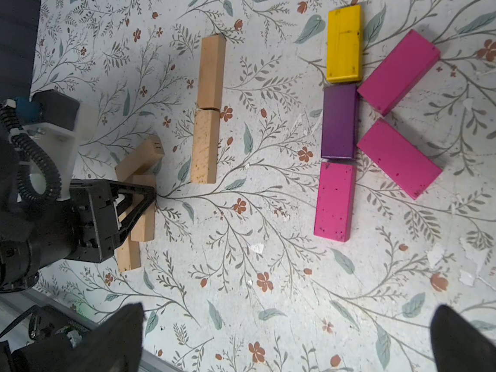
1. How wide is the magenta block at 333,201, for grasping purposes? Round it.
3 cm.
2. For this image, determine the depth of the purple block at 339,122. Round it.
25 cm.
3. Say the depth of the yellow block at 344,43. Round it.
25 cm.
